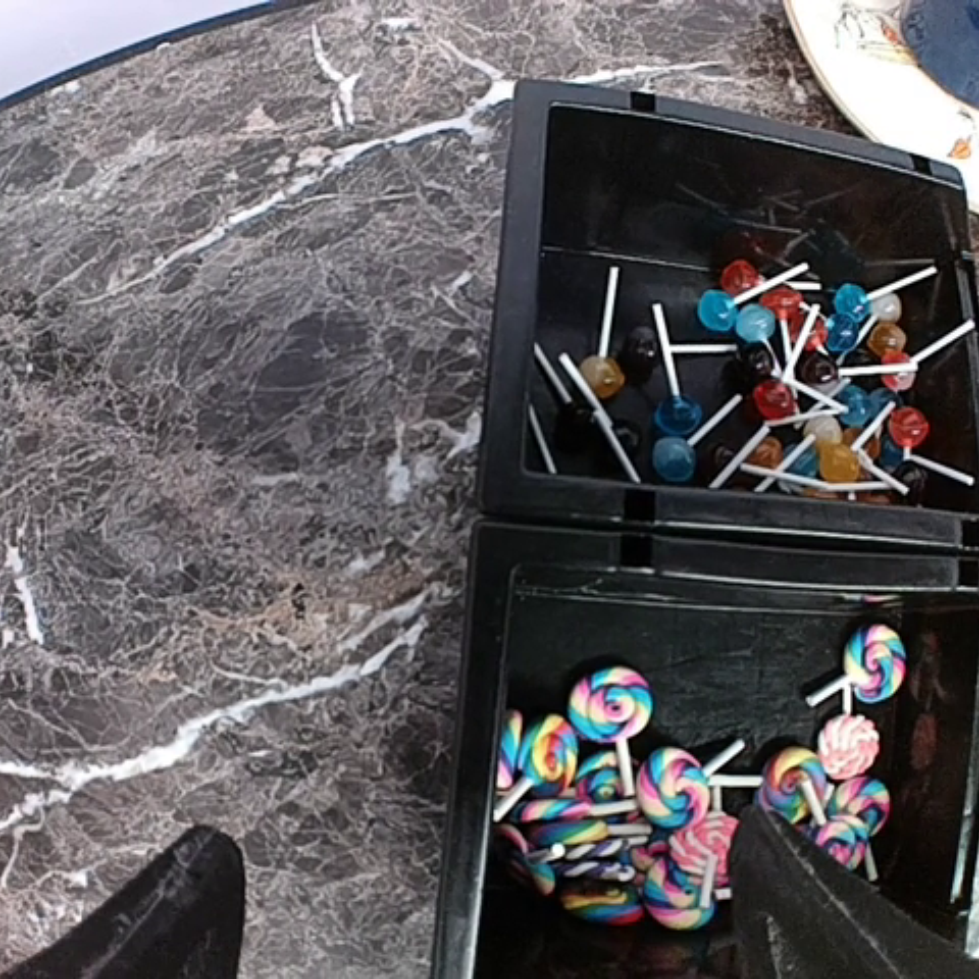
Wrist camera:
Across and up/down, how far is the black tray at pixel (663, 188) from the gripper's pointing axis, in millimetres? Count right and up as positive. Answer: (+56, +92)
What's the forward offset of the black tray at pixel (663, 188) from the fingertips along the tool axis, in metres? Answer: 0.155
